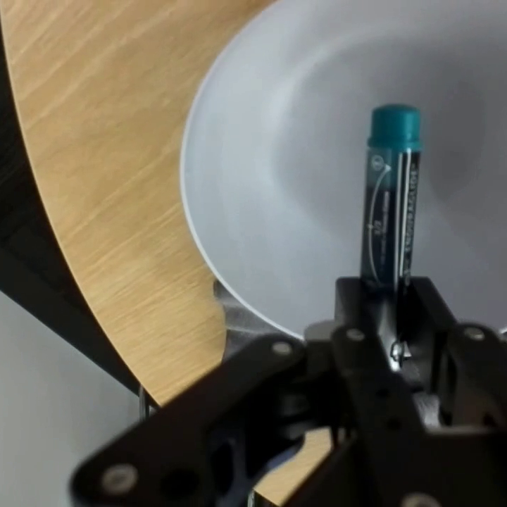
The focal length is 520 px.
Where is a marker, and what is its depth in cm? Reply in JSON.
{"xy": [395, 145], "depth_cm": 14.7}
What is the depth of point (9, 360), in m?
1.18
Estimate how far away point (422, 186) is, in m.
0.27
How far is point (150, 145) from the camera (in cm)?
27.4
